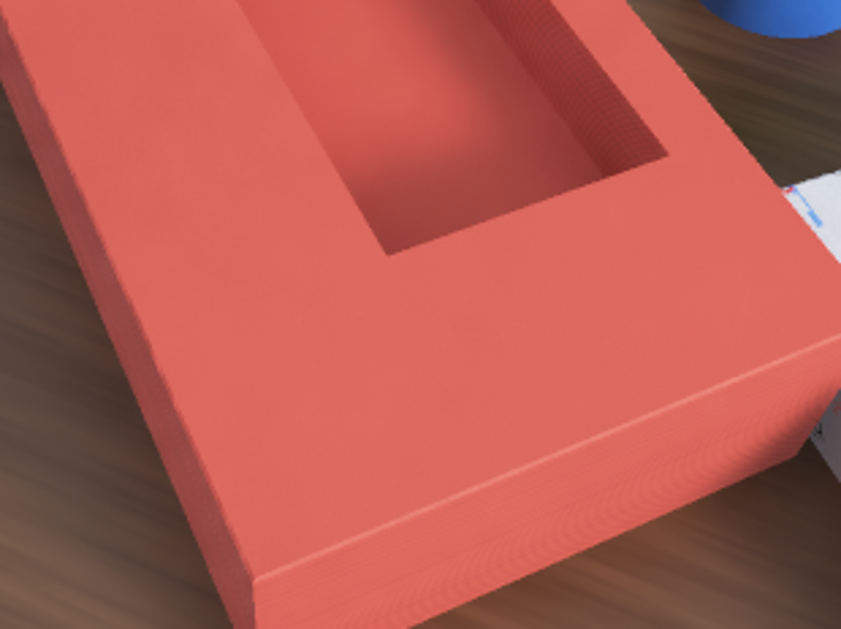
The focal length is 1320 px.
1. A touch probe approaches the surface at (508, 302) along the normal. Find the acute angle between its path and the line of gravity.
About 0 degrees
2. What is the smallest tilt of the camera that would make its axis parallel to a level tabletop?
About 56 degrees
